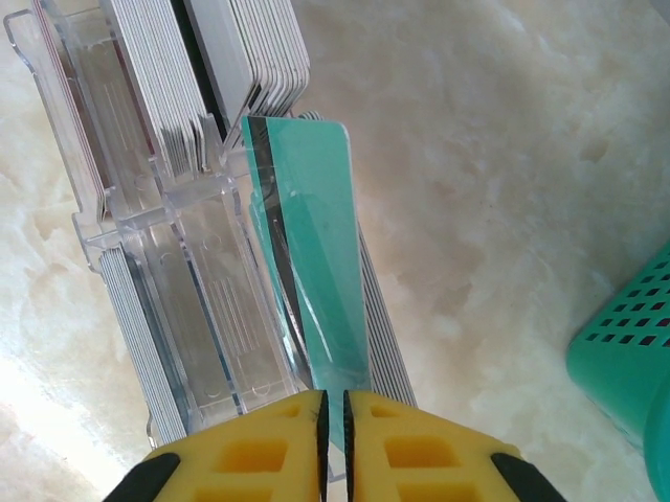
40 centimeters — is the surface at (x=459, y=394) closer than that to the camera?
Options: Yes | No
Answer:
Yes
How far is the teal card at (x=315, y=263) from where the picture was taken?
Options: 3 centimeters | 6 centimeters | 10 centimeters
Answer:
10 centimeters
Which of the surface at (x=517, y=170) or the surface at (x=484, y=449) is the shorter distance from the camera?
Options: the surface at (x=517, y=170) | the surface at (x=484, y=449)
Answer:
the surface at (x=484, y=449)
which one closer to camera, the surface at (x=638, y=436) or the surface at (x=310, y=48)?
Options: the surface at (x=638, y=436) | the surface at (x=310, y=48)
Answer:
the surface at (x=638, y=436)
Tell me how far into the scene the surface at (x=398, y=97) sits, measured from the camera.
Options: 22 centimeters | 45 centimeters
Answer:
22 centimeters
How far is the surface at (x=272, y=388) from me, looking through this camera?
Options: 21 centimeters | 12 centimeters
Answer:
21 centimeters
